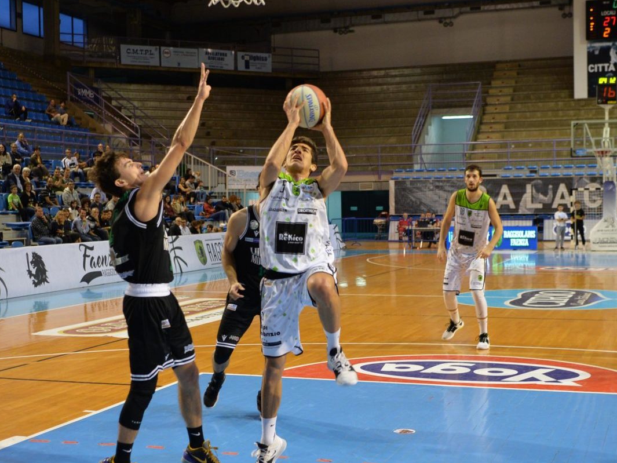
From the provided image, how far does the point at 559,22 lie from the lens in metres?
35.7

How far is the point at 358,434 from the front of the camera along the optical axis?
6.17 m

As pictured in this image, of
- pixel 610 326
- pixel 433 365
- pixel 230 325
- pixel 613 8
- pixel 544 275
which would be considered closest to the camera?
pixel 230 325

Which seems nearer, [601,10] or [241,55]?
[601,10]

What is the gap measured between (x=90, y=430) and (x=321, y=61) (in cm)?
3491

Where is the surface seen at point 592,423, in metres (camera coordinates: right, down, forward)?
(2.20, 1.49, 6.32)

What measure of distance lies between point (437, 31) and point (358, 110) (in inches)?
212

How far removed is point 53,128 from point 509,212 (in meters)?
15.9

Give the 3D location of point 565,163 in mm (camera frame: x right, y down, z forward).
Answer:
(9587, -2553, 30552)

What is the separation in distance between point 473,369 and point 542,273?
1118 centimetres

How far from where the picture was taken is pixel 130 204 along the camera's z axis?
4700 millimetres

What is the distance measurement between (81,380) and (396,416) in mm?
3441

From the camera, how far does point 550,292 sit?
15092 mm

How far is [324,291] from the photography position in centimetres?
493

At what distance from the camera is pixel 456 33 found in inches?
1481

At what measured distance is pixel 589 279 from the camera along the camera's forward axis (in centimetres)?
1736

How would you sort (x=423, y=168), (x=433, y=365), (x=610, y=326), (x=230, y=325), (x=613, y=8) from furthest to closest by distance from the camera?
1. (x=423, y=168)
2. (x=613, y=8)
3. (x=610, y=326)
4. (x=433, y=365)
5. (x=230, y=325)

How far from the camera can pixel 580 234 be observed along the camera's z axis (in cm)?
2727

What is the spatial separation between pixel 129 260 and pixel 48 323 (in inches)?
323

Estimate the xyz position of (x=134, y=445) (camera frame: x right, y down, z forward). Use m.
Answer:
(-1.25, 1.54, 5.97)

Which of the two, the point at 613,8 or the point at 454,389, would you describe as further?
the point at 613,8

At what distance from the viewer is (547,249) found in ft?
89.5

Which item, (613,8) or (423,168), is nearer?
(613,8)
